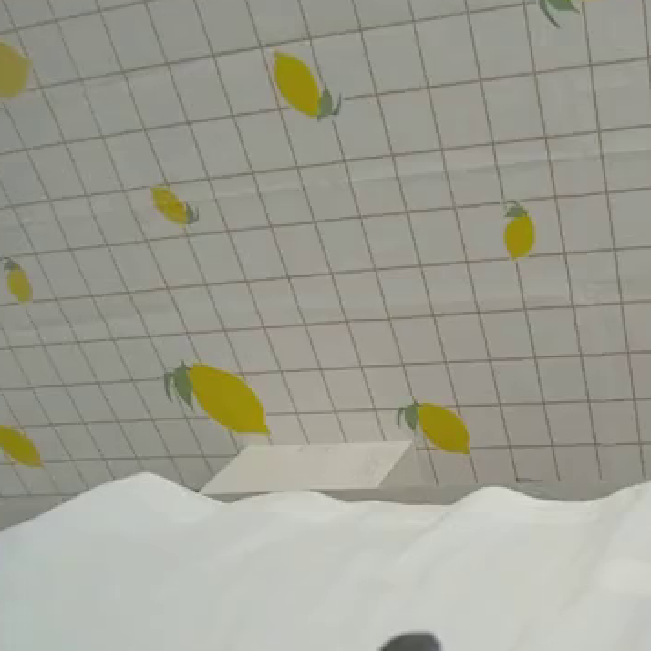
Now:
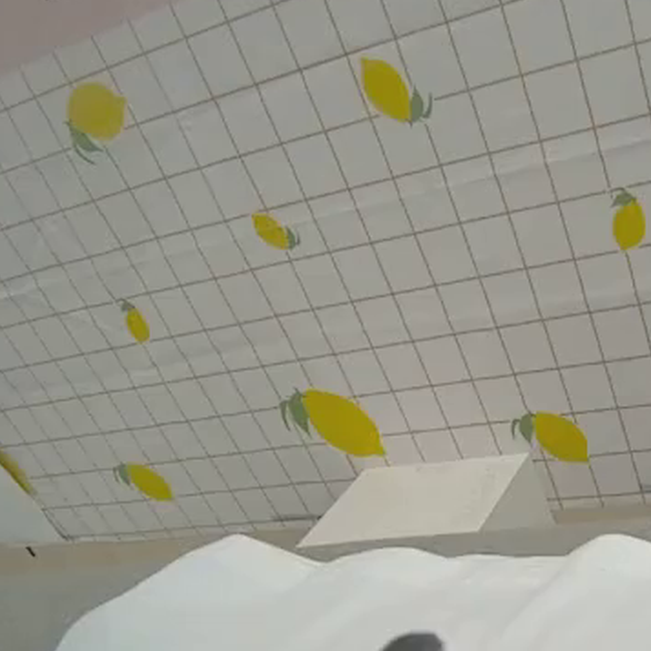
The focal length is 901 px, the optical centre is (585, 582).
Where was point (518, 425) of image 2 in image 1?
[404, 414]
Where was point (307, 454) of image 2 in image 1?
[187, 428]
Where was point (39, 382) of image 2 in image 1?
out of view
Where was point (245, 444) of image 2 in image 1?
[124, 413]
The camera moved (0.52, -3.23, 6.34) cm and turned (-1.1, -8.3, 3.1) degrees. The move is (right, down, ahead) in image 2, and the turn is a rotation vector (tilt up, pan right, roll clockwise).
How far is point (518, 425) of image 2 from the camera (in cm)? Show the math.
In image 1: (404, 414)
Lens distortion: small
Without the rotation = (404, 414) rotated by (1.1, 8.3, -3.1) degrees = (527, 406)
Disparity in y = 406 - 425 = -19 px
Pixels from centre = 406 - 582 = -176 px
Depth = (focal length * move down - pixels from centre * move ahead) / disparity = (901 * (-3.23) - (-176) * 6.34) / (-19) = (-2910.23 - (-1115.84)) / (-19) = -1794.39 / (-19) = 94.4 cm
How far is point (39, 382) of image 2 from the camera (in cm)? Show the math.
In image 1: out of view, so can't triangulate
Estimated depth ≈ 112.0 cm
